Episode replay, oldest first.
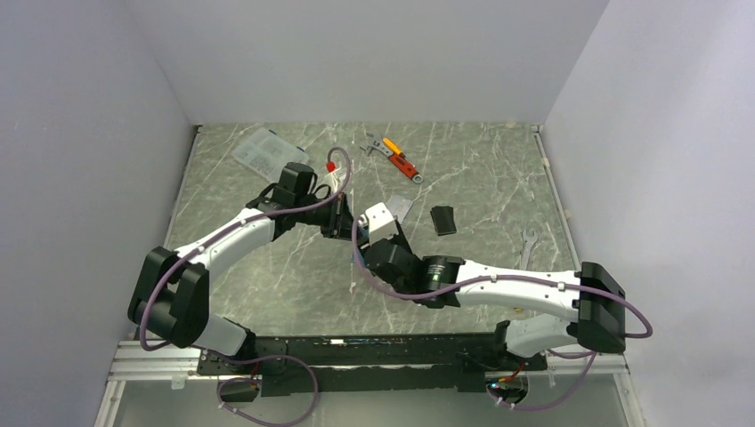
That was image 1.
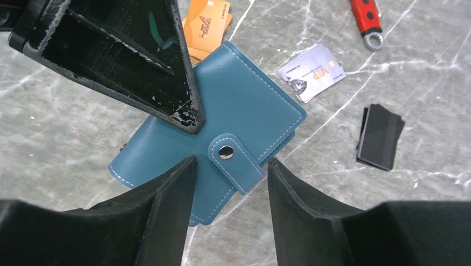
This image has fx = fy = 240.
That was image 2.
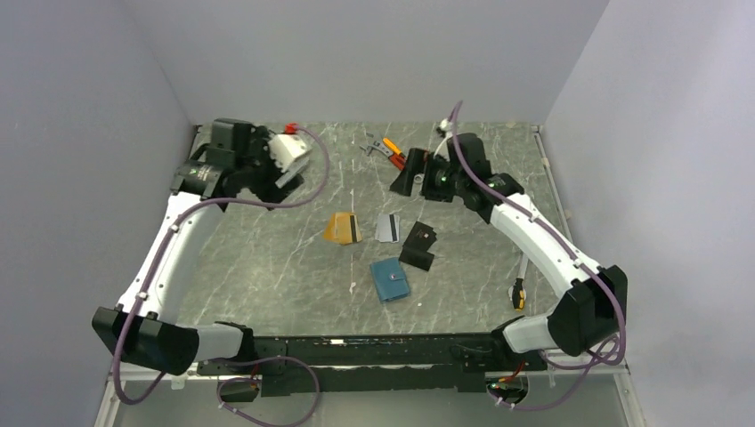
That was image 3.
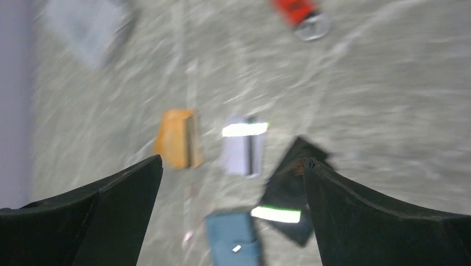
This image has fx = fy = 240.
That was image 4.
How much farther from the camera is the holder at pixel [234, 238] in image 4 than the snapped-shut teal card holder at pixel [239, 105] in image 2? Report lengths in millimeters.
217 millimetres
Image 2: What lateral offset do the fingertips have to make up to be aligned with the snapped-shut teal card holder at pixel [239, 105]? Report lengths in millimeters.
Right: 5 millimetres
